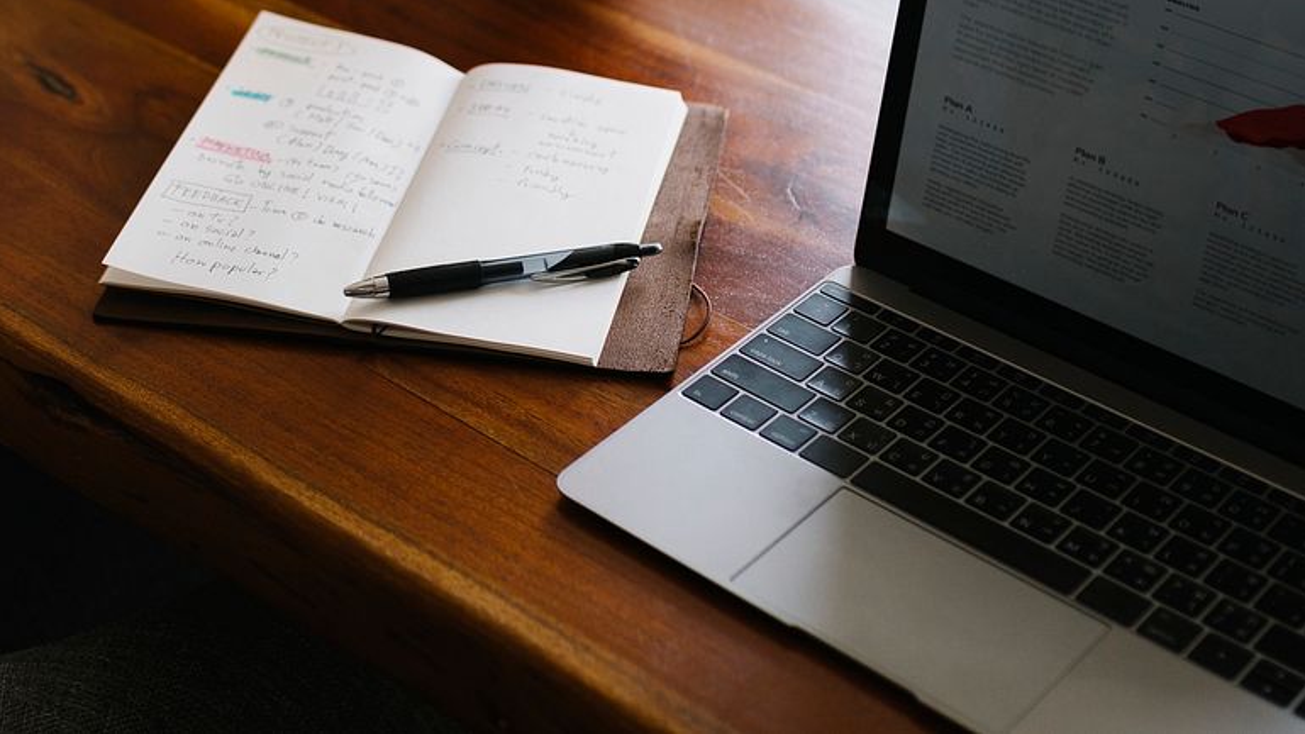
The object referred to as the open notebook @ (419, 197) is roughly 10 inches long.
The laptop keyboard @ (1092, 506) has a depth from the camera of 38 inches.
Physically, the black ballpoint pen @ (502, 270) is about 5 inches in length.
The notebook page @ (287, 168) has a width of 4 inches.
Measured along its longest side, the brown leather notebook cover @ (629, 328) is about 10 inches.
